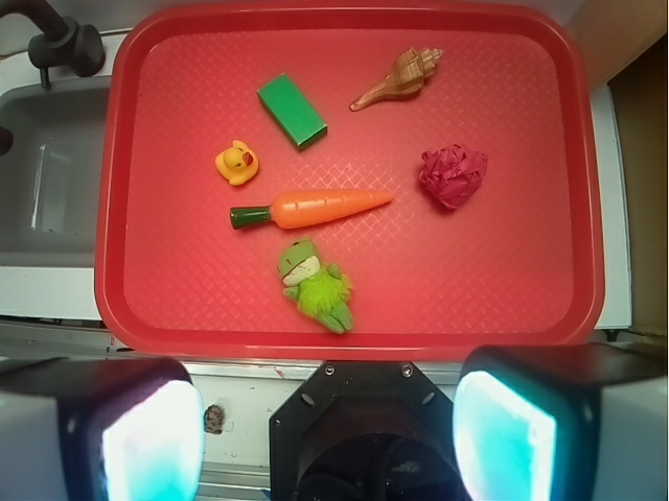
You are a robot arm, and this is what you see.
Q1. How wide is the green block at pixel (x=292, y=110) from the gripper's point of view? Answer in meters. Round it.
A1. 0.03 meters

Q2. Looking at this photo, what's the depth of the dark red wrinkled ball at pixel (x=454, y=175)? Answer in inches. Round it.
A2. 10 inches

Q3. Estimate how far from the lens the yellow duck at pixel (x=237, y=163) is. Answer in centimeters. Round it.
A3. 28 centimeters

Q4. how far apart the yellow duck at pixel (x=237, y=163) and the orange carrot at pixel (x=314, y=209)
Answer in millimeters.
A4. 75 millimeters

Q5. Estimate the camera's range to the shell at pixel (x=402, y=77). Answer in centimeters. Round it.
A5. 28 centimeters

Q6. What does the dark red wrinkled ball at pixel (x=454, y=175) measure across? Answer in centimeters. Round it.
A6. 5 centimeters

